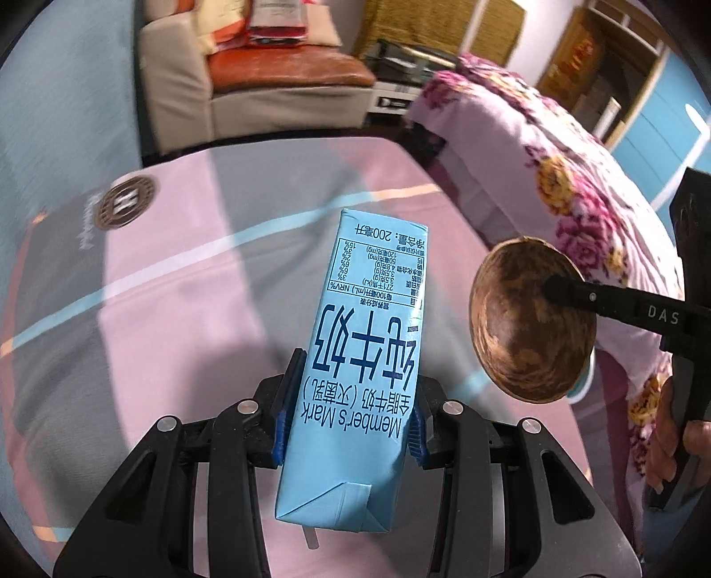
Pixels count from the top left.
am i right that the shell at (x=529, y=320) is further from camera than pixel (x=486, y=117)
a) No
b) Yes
a) No
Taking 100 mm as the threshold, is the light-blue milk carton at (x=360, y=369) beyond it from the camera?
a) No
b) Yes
a) No
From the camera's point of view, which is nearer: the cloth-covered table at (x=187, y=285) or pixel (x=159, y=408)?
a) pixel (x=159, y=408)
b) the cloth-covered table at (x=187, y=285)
a) pixel (x=159, y=408)
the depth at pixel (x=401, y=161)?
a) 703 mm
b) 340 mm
b) 340 mm
